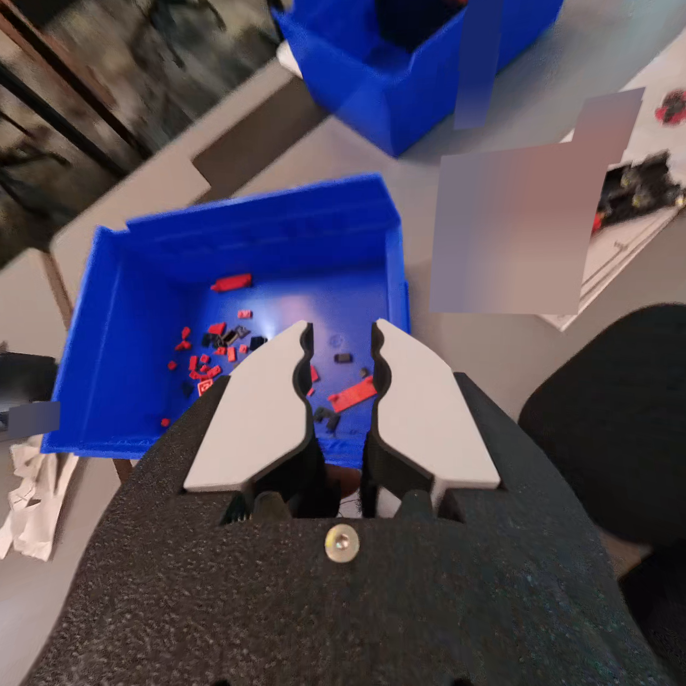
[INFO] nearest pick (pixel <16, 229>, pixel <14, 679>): pixel <14, 679>
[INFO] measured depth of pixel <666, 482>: 7.9 inches
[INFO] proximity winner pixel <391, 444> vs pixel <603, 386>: pixel <391, 444>
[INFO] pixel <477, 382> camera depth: 10.4 inches
